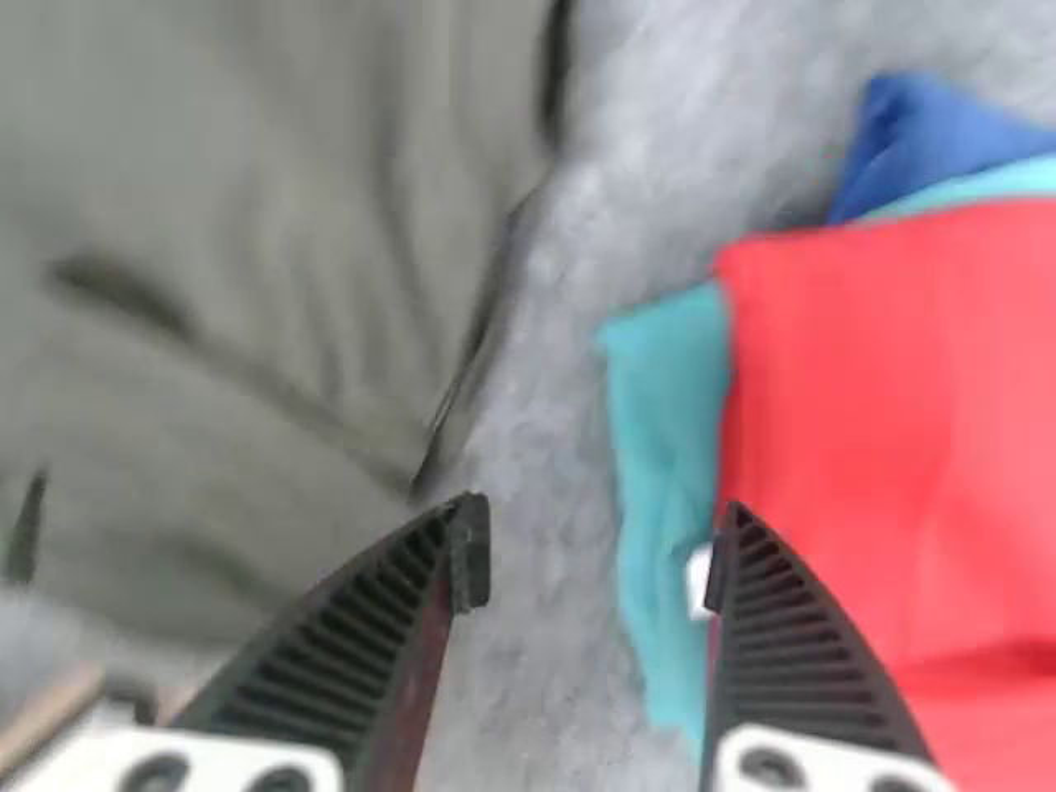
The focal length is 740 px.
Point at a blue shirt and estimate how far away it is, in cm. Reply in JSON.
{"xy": [926, 141], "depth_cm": 17.7}
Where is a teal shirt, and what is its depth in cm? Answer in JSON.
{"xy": [662, 429], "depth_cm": 20.2}
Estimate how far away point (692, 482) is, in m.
0.200
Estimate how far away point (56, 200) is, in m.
0.186
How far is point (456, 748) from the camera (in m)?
0.235
